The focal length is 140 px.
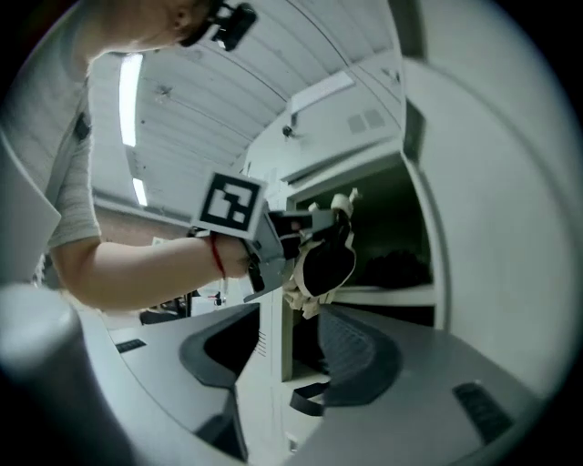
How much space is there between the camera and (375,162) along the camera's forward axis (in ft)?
0.636

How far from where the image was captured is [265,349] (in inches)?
9.96

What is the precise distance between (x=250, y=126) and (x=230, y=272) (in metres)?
1.940

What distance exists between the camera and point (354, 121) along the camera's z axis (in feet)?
0.617

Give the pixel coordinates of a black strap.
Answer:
(310,399)

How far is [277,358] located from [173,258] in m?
0.271

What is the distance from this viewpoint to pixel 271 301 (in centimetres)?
27.1

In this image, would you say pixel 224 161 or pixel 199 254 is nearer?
pixel 199 254

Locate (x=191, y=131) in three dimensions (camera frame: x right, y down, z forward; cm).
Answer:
(-127.7, -135.4, 131.2)

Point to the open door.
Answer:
(492, 227)

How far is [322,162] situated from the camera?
0.241 metres

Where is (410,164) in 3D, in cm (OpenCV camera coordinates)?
(15.4, -9.1, 13.1)

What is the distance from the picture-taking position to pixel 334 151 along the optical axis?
21.8 centimetres

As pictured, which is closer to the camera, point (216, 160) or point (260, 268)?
point (260, 268)

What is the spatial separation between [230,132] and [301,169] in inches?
74.24

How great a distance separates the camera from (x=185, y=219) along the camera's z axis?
136.02 inches

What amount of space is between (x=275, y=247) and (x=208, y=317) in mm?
102

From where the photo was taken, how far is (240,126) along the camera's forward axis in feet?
4.584

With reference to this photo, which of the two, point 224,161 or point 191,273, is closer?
point 191,273
